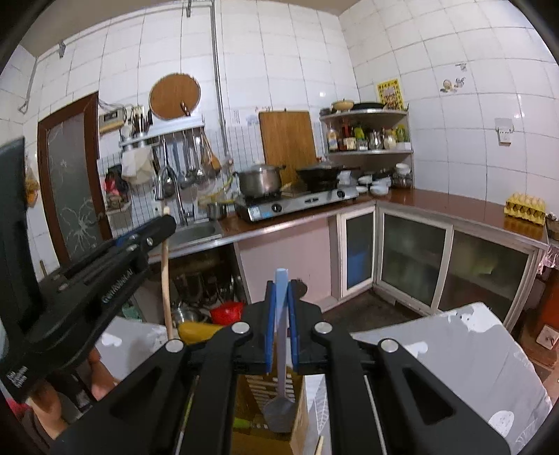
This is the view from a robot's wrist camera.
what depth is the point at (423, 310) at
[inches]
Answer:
Close to 41.0 in.
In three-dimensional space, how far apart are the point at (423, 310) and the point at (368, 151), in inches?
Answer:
Estimated: 45.9 in.
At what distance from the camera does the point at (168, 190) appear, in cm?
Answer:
119.6 cm, roughly.
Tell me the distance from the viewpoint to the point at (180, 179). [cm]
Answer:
Estimated at 122.2 cm.
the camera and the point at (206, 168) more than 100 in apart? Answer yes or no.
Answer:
No
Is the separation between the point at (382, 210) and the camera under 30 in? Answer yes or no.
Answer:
No
